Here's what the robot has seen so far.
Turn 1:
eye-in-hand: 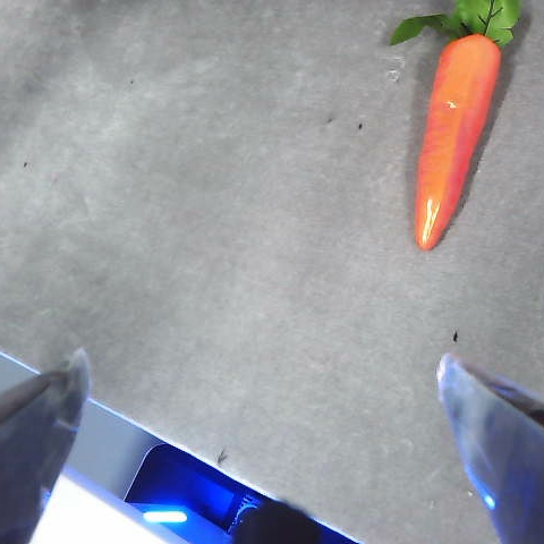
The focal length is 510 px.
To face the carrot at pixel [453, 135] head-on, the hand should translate 11.4 centimeters to the right and 3.6 centimeters up.
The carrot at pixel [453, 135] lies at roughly 31.5 centimeters from the camera.
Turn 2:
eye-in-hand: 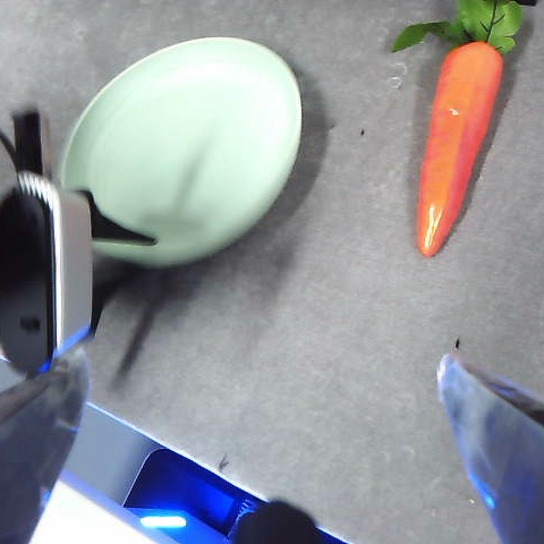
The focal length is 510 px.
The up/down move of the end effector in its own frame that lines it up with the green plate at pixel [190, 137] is 2.3 centimeters up.
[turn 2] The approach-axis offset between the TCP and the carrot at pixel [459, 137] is 20.8 centimeters.
